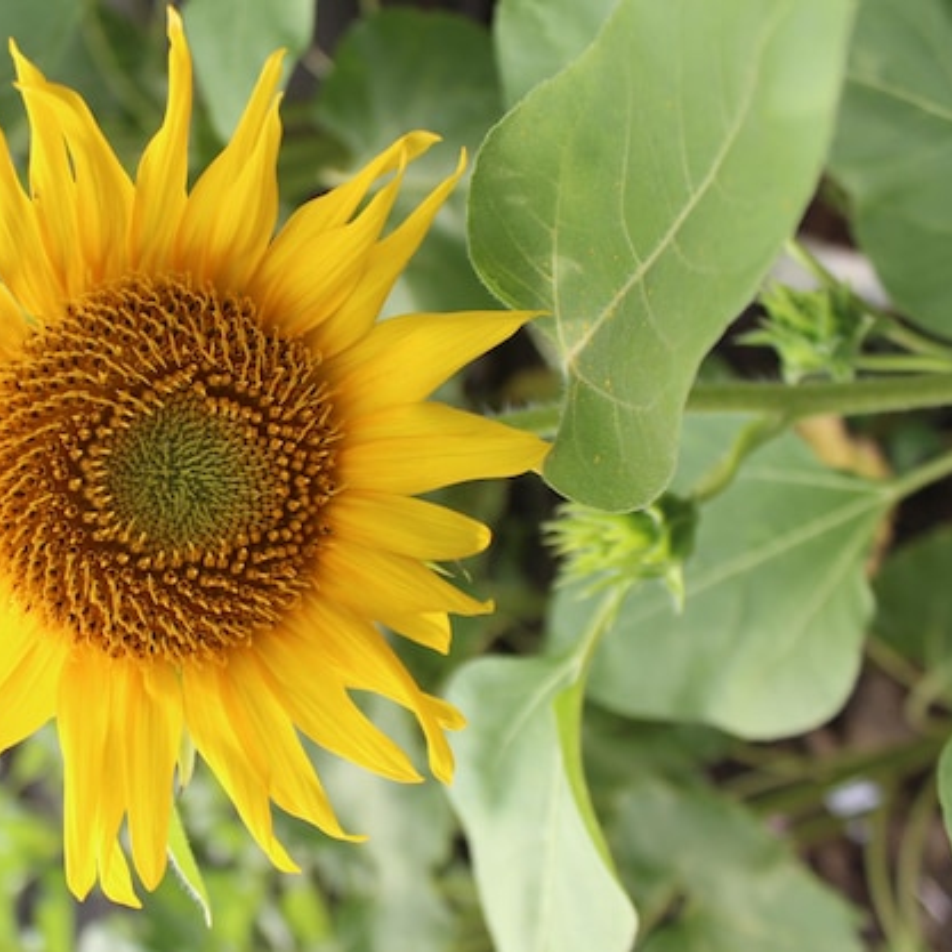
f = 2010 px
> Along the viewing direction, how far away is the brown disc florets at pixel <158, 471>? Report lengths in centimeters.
The distance from the camera to the brown disc florets at pixel <158, 471> is 35.0 cm.
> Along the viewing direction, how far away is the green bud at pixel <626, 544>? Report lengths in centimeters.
The distance from the camera to the green bud at pixel <626, 544> is 36.1 cm.
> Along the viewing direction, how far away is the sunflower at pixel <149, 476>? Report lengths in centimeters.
The distance from the camera to the sunflower at pixel <149, 476> is 35.0 cm.
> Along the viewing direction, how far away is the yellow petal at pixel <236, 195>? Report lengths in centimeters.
The distance from the camera to the yellow petal at pixel <236, 195> is 32.9 cm.
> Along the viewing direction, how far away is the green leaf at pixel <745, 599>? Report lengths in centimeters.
The distance from the camera to the green leaf at pixel <745, 599> is 45.0 cm.
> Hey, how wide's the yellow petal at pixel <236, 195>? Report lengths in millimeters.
The estimated width of the yellow petal at pixel <236, 195> is 14 mm.
